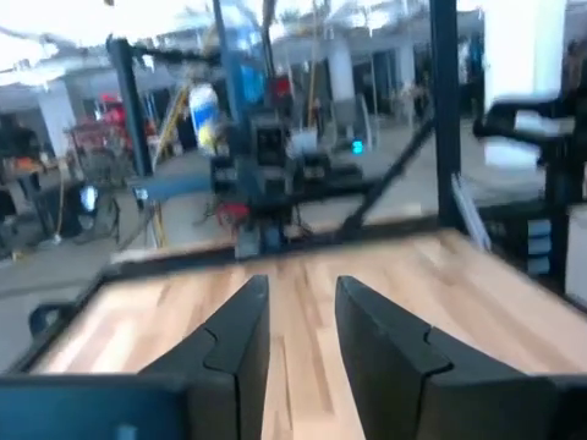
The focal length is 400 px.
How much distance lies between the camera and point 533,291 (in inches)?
18.38

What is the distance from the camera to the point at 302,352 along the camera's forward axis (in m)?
0.429

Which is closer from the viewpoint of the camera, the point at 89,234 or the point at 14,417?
the point at 14,417

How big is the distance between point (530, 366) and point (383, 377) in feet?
1.198

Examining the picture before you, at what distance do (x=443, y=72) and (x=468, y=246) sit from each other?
30.5 centimetres

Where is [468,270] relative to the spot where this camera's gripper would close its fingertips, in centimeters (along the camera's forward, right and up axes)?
(42.2, 22.5, -4.6)

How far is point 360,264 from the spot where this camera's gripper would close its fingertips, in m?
0.496

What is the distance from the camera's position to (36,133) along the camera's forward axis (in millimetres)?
3415

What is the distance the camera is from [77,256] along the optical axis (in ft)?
10.080

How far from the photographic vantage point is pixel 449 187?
0.746 m

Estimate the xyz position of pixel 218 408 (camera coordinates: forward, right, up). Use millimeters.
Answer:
(46, -9, -22)

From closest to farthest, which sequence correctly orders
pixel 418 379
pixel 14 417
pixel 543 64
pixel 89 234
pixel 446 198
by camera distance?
pixel 14 417, pixel 418 379, pixel 446 198, pixel 543 64, pixel 89 234

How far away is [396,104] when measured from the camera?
358.0 cm

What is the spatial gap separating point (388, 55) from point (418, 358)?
3.754 metres

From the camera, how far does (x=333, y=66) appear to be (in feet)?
11.164

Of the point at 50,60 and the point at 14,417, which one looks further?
the point at 50,60

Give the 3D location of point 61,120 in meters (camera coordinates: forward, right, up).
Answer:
(3.433, -2.095, 0.901)

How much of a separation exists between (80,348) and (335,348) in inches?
13.06

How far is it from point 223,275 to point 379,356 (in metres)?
0.559

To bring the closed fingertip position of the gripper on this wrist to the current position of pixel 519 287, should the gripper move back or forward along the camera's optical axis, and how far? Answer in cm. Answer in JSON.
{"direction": "forward", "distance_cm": 36.9}

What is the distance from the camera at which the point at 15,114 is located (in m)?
3.343

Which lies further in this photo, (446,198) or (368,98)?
(368,98)

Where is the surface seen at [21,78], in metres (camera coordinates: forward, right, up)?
(3.281, -2.372, 1.232)

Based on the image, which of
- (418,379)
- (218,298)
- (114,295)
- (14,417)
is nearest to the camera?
(14,417)

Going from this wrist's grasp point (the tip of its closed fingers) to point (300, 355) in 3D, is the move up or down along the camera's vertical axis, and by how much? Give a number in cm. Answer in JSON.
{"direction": "down", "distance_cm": 12.5}

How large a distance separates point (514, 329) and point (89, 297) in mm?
588

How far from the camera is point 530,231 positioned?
728mm
